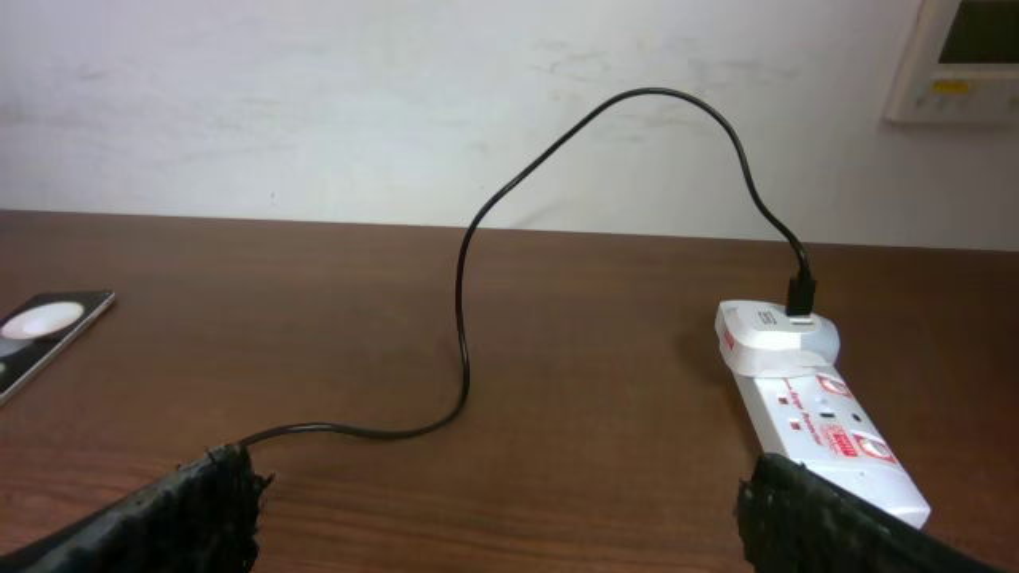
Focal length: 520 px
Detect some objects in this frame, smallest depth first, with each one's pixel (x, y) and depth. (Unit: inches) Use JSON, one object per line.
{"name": "white power strip", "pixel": [800, 408], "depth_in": 12.2}
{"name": "black usb cable", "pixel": [800, 300], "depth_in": 14.9}
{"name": "black smartphone", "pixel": [35, 331], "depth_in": 16.6}
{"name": "white wall-mounted device", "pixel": [960, 61], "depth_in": 18.7}

